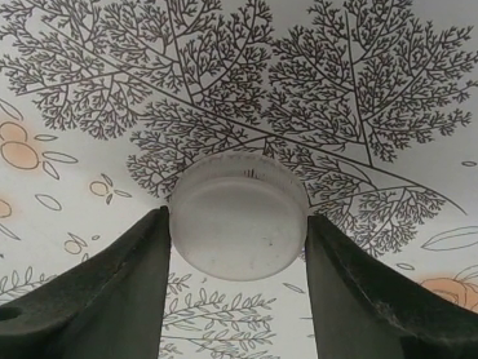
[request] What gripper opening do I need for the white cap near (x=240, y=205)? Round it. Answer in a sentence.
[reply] The white cap near (x=240, y=205) measures 4 centimetres across.
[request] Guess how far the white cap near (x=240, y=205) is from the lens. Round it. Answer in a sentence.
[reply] From the lens, the white cap near (x=240, y=205) is about 14 centimetres away.
